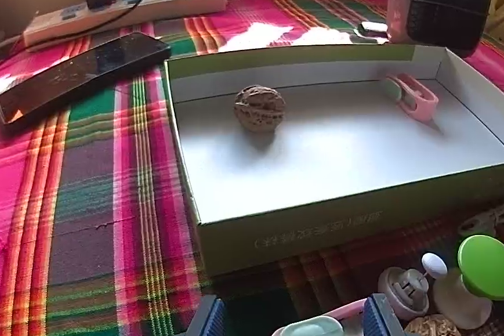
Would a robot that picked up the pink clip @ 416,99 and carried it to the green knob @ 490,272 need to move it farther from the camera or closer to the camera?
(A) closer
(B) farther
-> (A)
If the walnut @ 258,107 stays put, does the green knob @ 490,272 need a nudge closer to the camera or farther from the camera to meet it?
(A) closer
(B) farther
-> (B)
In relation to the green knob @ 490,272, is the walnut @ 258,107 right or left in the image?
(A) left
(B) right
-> (A)
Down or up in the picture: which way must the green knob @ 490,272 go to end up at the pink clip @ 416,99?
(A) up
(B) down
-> (A)
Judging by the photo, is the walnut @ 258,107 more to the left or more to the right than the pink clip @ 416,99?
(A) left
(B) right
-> (A)
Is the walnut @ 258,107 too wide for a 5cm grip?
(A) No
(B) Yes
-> (A)
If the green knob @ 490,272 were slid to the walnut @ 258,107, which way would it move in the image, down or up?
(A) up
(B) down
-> (A)
